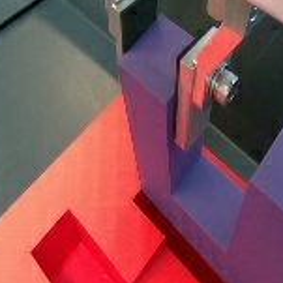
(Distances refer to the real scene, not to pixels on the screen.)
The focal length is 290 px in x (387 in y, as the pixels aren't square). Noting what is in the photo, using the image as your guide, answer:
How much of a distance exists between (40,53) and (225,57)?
30.6cm

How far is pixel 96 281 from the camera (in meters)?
0.227

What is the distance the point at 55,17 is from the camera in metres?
0.398

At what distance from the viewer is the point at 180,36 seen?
0.465 feet

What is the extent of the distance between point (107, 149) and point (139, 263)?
0.075 m

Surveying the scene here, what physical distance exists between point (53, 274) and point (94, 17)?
0.250 m

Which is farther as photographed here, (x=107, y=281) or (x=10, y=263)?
(x=107, y=281)

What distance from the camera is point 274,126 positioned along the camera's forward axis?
26.1 centimetres

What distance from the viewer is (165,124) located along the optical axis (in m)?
0.136

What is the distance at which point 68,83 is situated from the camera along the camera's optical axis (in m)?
0.342

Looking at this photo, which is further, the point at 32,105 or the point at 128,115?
the point at 32,105

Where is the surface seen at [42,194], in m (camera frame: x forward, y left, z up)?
(0.215, 0.073, -0.029)

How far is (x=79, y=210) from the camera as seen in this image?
0.208 metres

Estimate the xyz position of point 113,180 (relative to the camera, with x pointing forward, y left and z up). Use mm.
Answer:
(218, 21, -22)

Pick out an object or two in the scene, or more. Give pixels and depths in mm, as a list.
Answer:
- board [46,207]: 210 mm

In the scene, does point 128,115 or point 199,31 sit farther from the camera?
point 199,31

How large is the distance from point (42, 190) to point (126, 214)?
0.214ft

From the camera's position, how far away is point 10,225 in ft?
0.668
